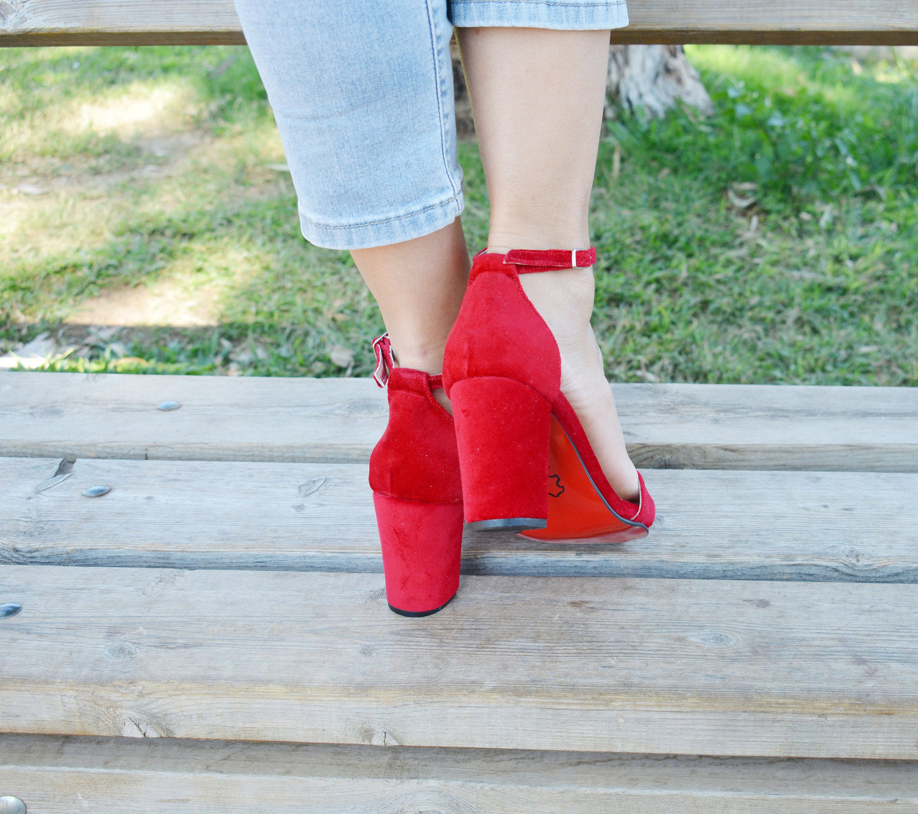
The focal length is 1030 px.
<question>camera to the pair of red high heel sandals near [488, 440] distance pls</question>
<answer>61.9 cm.</answer>
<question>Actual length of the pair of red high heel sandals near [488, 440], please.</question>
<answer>23.5 cm.</answer>
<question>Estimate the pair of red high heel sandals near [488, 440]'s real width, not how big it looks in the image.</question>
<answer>16.6 cm.</answer>
